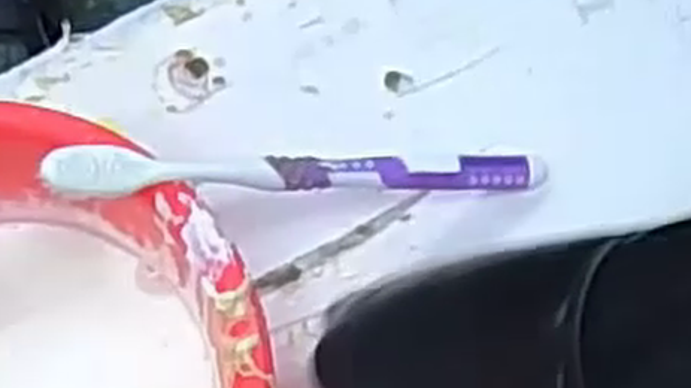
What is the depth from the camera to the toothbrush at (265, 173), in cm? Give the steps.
Opposite edges: (39, 170), (544, 170)
Actual size across the line of sight ≈ 16.8 cm
Size in pixels = 544 - 39 = 505 px
Focal length ≈ 1180 px
Distance from the camera = focal length * actual size / size in pixels = 1180 * 16.8 / 505 = 39.3 cm
